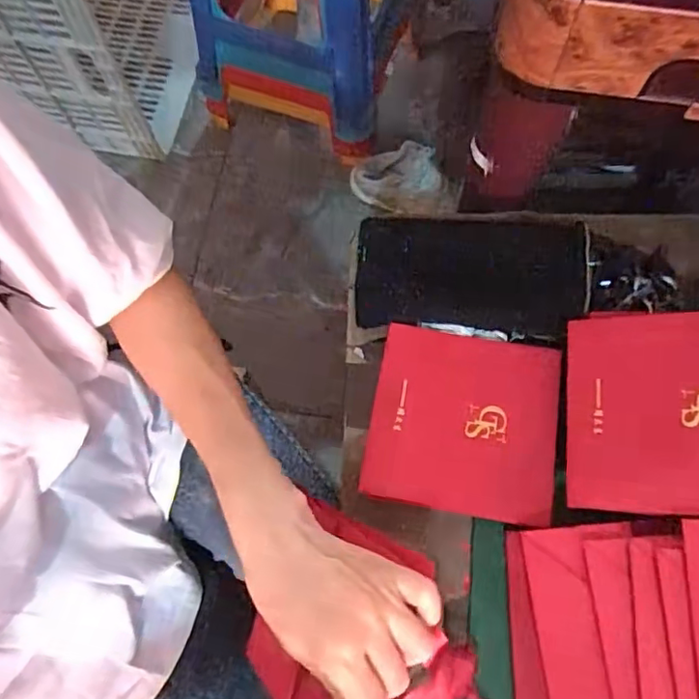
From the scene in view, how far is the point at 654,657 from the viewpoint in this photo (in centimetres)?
33.9

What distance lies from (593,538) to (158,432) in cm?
34.6

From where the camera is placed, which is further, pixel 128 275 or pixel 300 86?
pixel 300 86

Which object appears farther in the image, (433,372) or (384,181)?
(384,181)

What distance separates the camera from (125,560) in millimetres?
465

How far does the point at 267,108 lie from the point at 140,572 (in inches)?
35.64

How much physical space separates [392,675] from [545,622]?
12.5 centimetres

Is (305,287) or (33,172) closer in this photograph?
(33,172)

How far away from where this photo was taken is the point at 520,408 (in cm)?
44.2

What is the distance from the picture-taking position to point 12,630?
43.8cm

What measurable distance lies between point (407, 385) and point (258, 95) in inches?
32.73

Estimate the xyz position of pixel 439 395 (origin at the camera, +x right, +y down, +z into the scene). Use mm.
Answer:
(71, 36, 455)

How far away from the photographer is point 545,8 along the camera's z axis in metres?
0.345

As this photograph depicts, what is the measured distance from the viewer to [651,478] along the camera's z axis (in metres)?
0.380

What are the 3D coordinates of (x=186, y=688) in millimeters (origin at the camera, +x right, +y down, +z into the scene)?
(-133, 278, 474)

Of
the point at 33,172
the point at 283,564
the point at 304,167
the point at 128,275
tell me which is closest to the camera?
the point at 33,172

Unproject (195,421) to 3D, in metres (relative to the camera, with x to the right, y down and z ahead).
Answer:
(-0.105, 0.049, 0.393)

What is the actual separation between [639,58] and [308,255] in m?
0.769

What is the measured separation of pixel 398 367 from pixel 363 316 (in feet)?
0.204

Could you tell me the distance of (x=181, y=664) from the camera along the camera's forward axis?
1.577 feet

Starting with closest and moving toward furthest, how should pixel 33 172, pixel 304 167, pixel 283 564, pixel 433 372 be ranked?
pixel 33 172
pixel 283 564
pixel 433 372
pixel 304 167

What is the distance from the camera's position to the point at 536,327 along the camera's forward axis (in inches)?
18.74

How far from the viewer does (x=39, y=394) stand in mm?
340
